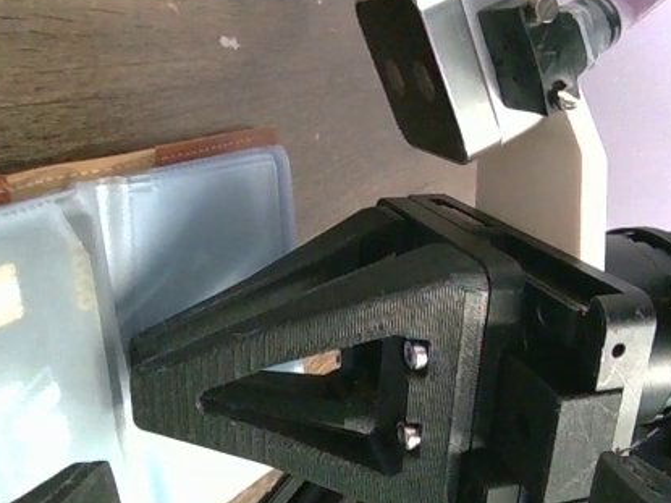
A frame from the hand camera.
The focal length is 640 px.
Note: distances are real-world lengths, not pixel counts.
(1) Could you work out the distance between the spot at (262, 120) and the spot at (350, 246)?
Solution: 6.8 cm
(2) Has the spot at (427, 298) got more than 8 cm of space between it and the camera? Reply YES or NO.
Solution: YES
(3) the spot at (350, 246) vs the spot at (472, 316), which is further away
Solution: The spot at (350, 246)
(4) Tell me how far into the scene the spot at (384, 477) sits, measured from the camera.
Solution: 14.7 cm
